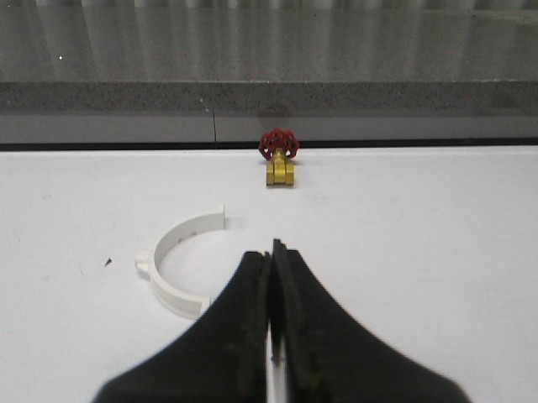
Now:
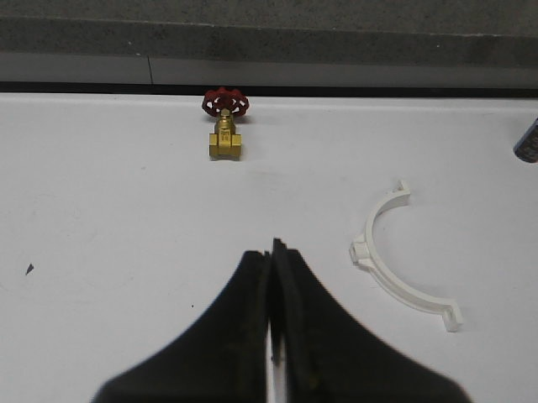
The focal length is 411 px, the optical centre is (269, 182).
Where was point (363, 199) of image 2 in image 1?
[413, 212]
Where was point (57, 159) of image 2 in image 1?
[136, 189]
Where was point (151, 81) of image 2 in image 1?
[215, 139]
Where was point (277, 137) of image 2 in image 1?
[326, 172]
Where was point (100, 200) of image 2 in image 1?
[171, 214]
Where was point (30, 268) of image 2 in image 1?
[109, 261]
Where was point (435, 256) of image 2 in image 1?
[494, 253]
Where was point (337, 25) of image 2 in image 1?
[371, 79]
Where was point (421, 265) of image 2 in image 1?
[481, 259]
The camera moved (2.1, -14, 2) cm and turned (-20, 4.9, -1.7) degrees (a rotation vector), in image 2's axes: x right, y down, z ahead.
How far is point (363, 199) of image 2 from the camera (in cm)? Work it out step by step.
Same point in image 1: (413, 212)
Lens distortion: small
Corrected for the turn = (413, 212) rotated by (20, -4.9, 1.7) degrees = (380, 70)
Disparity in y = 70 - 199 = -129 px
Pixels from centre = 70 - 182 = -112 px
Depth = (focal length · move down - pixels from centre · move ahead) / disparity = (411 · (-14) - (-112) · 2) / (-129) = (-5754 - (-224)) / (-129) = -5530 / (-129) = 42.9 cm
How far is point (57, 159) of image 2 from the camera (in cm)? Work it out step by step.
Same point in image 1: (136, 189)
Lens distortion: small
Corrected for the turn = (136, 189) rotated by (20, -4.9, 1.7) degrees = (88, 33)
Disparity in y = 33 - 159 = -126 px
Pixels from centre = 33 - 182 = -149 px
Depth = (focal length · move down - pixels from centre · move ahead) / disparity = (411 · (-14) - (-149) · 2) / (-126) = (-5754 - (-298)) / (-126) = -5456 / (-126) = 43.3 cm
